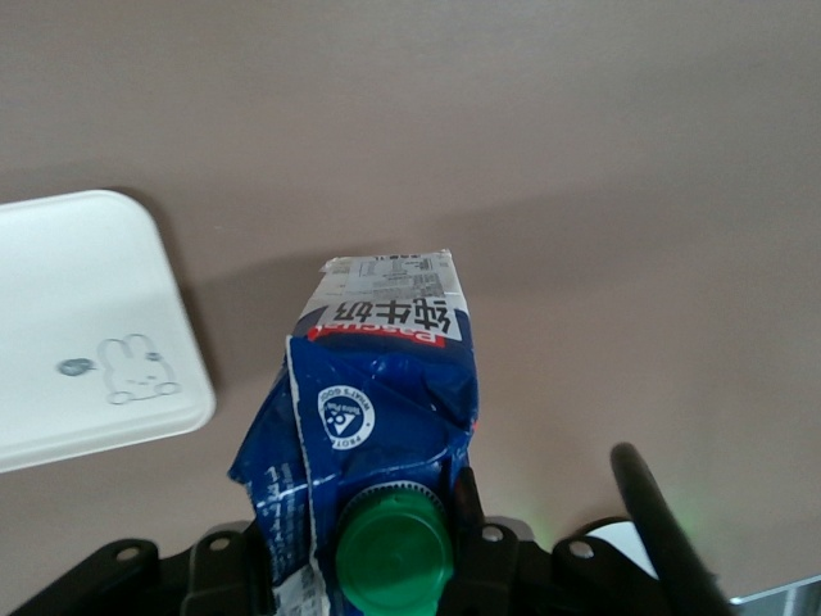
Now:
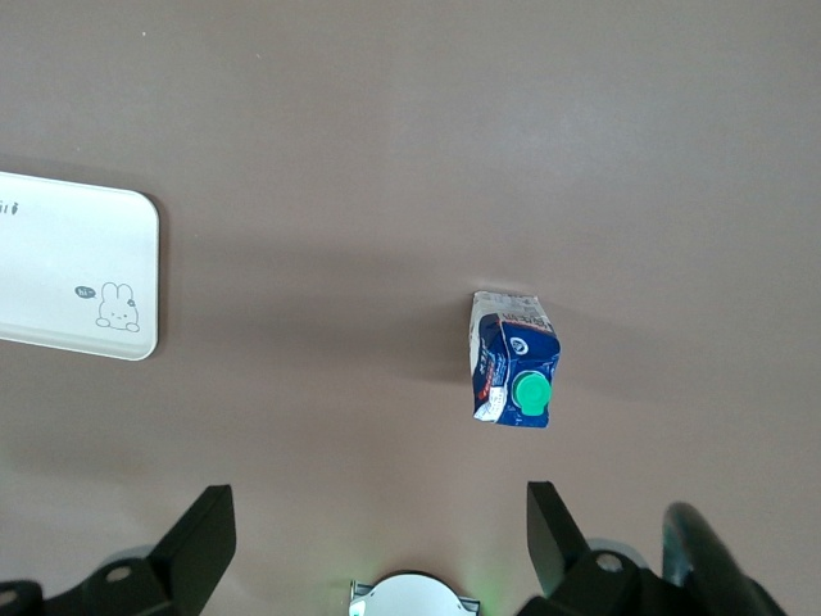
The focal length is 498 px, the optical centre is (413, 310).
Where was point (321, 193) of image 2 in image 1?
[396, 97]
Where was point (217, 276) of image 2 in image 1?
[272, 273]
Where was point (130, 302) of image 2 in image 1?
[151, 356]
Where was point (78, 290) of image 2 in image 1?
[64, 368]
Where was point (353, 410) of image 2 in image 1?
[504, 380]
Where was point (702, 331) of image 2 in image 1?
out of view
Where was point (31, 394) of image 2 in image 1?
[50, 528]
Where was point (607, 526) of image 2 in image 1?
[804, 396]
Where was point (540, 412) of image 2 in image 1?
out of view
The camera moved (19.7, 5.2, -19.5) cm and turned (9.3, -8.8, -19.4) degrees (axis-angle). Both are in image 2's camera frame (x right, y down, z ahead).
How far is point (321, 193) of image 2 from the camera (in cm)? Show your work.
Same point in image 1: (396, 97)
Lens distortion: small
With the camera's turn undone = (396, 97) rotated by (-9.3, 8.8, 19.4) degrees = (527, 202)
Shift in x = 527 - 321 = 206 px
Pixels from centre = 527 - 413 = 114 px
Depth = (focal length × move right - pixels from centre × move ahead) / shift = (498 × 19.7 - 114 × (-19.5)) / 206 = (9810.6 - (-2223)) / 206 = 12033.6 / 206 = 58.4 cm
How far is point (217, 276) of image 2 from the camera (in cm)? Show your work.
Same point in image 1: (272, 273)
Lens distortion: small
With the camera's turn undone = (272, 273) rotated by (-9.3, 8.8, 19.4) degrees = (357, 322)
Shift in x = 357 - 217 = 140 px
Pixels from centre = 357 - 413 = -56 px
Depth = (focal length × move right - pixels from centre × move ahead) / shift = (498 × 19.7 - (-56) × (-19.5)) / 140 = (9810.6 - 1092) / 140 = 8718.6 / 140 = 62.3 cm
